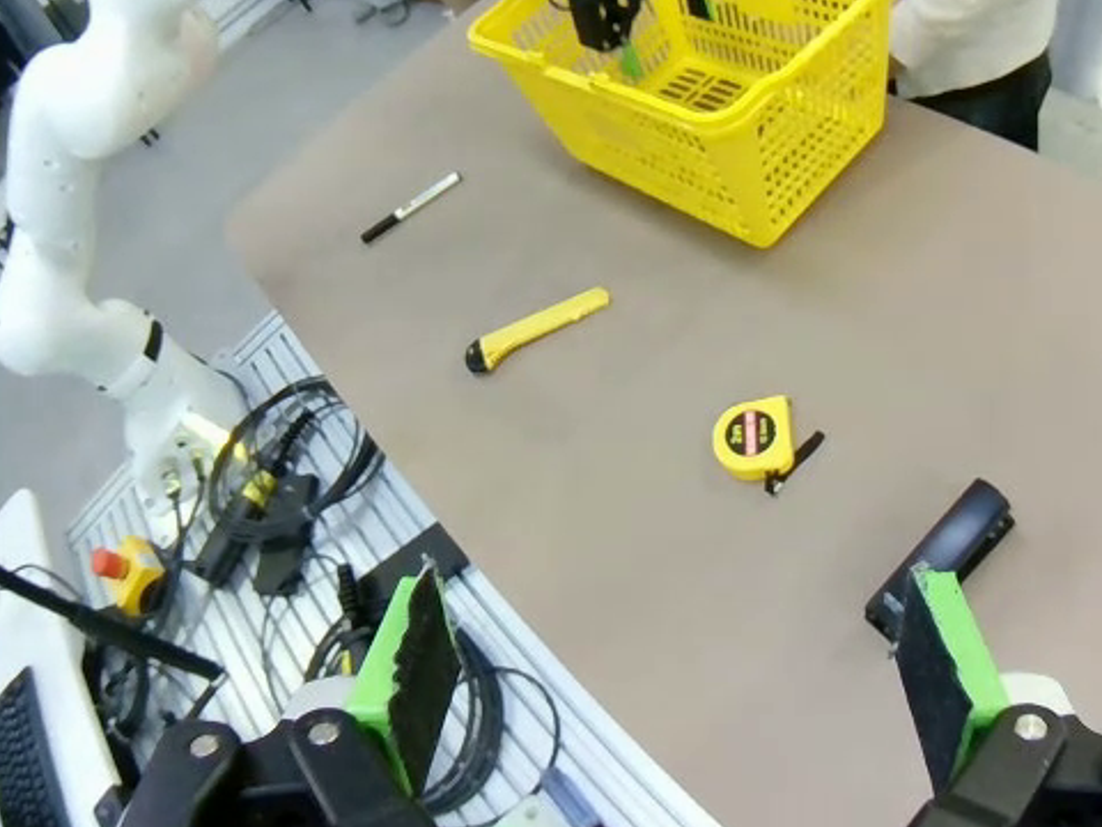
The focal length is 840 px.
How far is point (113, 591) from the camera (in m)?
0.84
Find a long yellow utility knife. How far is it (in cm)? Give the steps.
Pixel: (492, 348)
Endpoints: (467, 365), (603, 287)
Apparent size = √((603 − 467)² + (365 − 287)²) = 157 px
True size ≈ 14.3 cm
Distance from the camera = focal length × true size / apparent size = 840 × 14.3 / 157 = 76.5 cm
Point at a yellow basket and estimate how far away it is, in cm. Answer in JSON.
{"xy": [738, 113], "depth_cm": 56.7}
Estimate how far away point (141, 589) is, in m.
0.85
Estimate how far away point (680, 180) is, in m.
0.71
